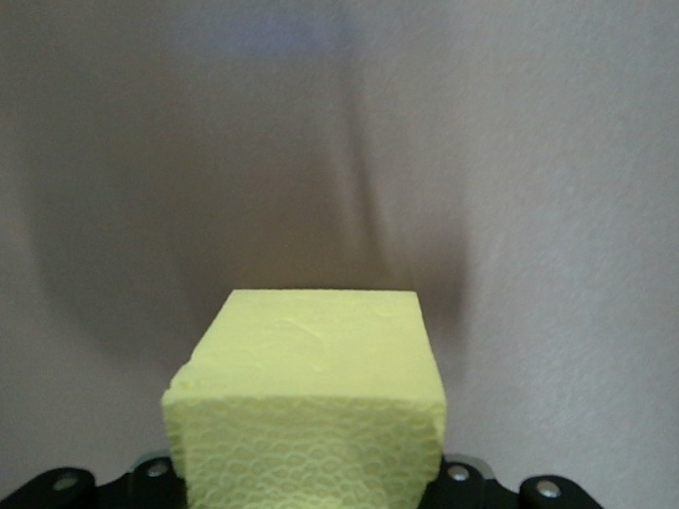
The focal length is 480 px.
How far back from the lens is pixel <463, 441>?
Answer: 166 mm
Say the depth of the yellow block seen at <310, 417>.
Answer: 99 mm
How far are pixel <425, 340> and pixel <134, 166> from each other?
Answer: 109 mm
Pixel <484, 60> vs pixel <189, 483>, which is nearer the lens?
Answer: Pixel <189, 483>
